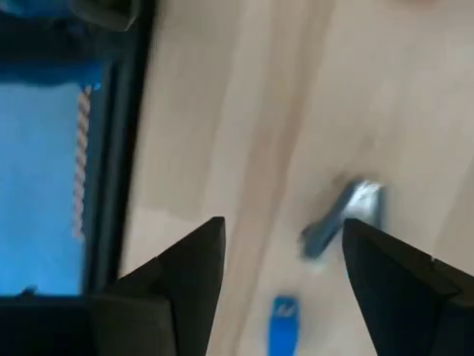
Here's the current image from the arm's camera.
Would the blue block remain out ahead of the end effector after it moves 4cm forward?
=> yes
Along the gripper frame's vertical axis, how far is the blue block from where the gripper points?
=> down 9.5cm
